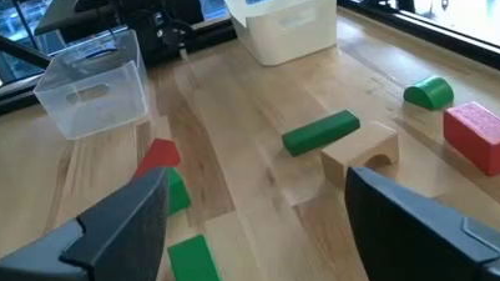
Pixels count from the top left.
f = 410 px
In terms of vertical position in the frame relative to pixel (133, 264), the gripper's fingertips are further up.
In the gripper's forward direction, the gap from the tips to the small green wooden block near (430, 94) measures 29.1 cm.
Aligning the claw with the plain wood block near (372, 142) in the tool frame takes 11.4 cm right and 8.7 cm down.
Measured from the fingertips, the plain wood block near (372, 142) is 25.8 cm away.
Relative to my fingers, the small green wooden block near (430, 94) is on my right.
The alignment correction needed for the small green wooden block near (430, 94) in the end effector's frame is 19.7 cm right and 6.9 cm down.
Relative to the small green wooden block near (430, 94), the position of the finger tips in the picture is lower.
